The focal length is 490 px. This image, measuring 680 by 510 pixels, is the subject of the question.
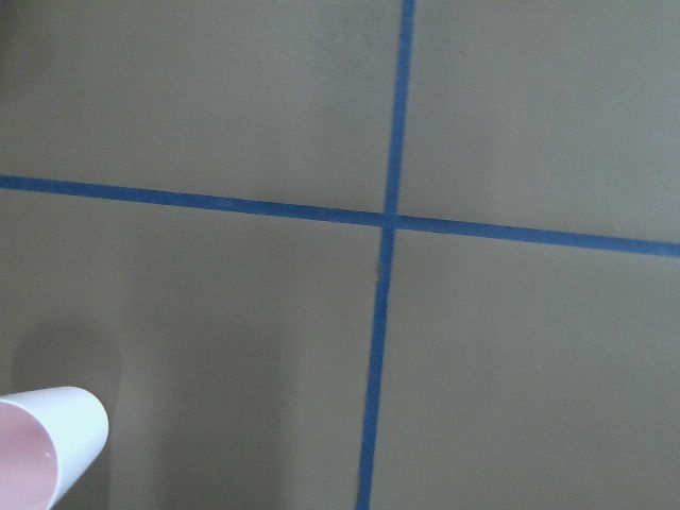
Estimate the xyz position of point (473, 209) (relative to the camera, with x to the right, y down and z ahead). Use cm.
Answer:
(9.7, -3.2, 35.9)

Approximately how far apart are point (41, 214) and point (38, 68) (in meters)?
0.108

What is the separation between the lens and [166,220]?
356mm

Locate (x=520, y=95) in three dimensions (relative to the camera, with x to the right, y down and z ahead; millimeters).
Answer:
(132, -117, 364)

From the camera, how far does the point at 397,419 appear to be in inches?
13.84

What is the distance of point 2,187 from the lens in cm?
35.6

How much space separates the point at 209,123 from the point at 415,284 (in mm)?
191

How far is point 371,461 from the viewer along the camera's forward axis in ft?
1.148

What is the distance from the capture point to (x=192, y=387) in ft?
1.151

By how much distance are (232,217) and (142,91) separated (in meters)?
0.114

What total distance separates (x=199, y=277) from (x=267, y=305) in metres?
0.053

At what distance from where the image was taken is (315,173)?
1.178 ft

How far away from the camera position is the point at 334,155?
1.180ft

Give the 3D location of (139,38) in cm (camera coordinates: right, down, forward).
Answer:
(-14.9, -15.8, 36.2)

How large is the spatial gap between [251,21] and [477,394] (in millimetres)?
319

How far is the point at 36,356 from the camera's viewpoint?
1.150 ft

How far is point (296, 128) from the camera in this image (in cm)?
36.0

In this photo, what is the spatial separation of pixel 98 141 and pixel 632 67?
0.399 m
